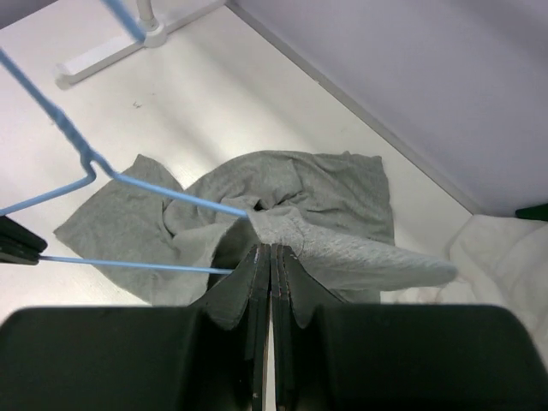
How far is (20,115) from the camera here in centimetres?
55.3

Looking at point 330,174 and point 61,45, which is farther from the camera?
point 61,45

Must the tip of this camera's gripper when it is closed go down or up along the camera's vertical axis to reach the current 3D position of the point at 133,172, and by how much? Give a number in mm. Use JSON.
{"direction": "up", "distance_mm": 71}

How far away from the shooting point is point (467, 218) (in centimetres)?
58.9

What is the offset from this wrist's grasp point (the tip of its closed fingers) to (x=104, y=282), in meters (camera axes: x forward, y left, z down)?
(0.332, 0.239, 0.092)

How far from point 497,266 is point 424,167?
20.5cm

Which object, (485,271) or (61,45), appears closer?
(485,271)

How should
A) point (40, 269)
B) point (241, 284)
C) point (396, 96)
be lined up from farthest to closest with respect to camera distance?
point (396, 96), point (40, 269), point (241, 284)

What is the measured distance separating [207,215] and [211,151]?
0.122 m

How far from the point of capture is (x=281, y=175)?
549 mm

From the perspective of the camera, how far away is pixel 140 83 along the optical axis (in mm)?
602

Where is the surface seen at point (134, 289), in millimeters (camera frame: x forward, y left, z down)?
(455, 185, 116)

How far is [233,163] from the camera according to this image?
56.3cm

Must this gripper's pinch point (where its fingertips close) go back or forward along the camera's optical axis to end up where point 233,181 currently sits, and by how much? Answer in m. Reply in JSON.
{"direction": "forward", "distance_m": 0.392}

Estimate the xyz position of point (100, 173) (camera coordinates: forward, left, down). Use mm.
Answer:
(535, 272, -49)

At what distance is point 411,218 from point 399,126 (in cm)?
17.9

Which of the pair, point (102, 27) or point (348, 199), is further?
point (102, 27)

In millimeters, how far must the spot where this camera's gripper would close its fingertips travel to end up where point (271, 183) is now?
394

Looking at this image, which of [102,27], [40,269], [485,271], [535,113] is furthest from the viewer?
[102,27]

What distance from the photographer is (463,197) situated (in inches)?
24.01

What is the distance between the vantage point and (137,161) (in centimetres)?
54.5

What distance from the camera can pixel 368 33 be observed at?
54.3cm

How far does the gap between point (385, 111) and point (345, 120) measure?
0.077 m

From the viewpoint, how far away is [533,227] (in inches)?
21.01

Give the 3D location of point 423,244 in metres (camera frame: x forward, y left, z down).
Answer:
(0.561, -0.254, 0.067)

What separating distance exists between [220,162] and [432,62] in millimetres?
362

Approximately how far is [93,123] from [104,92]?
0.217 ft
